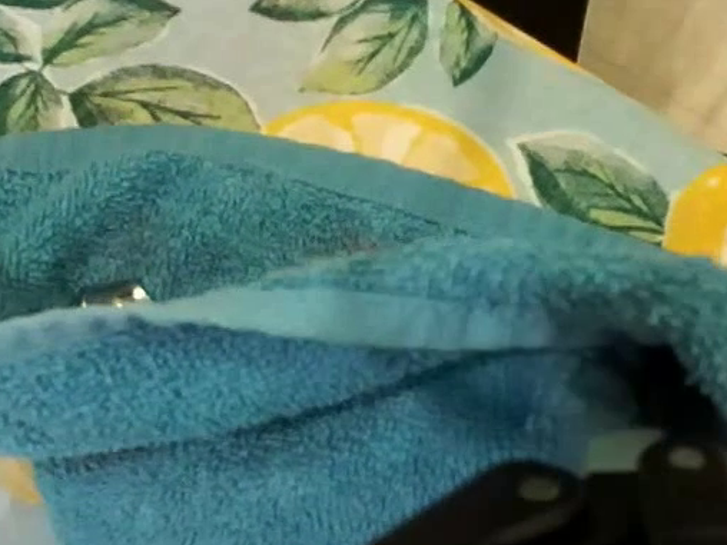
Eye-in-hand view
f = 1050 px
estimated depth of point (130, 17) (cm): 30.2
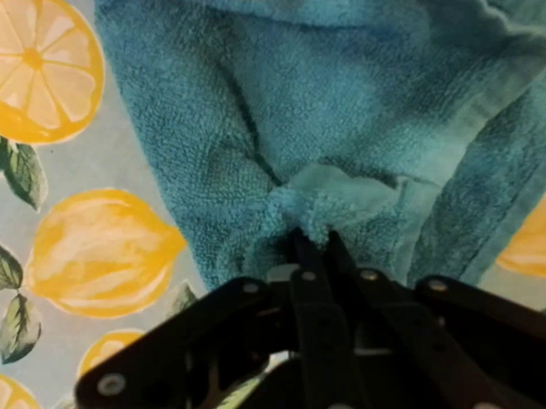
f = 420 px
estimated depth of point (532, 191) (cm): 18.2
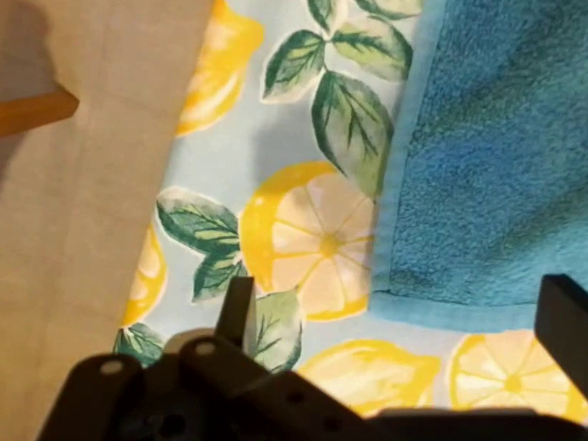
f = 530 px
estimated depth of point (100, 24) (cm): 92.9
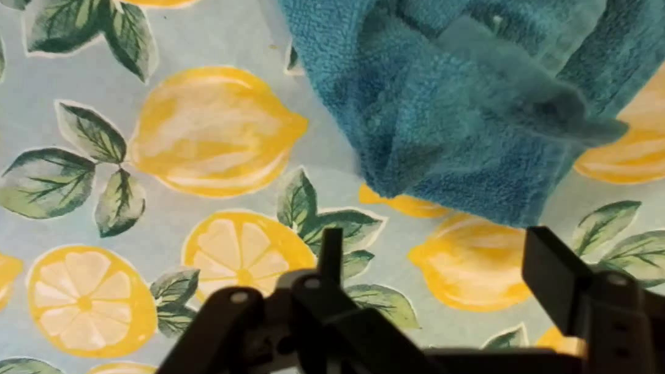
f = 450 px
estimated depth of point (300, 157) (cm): 23.3
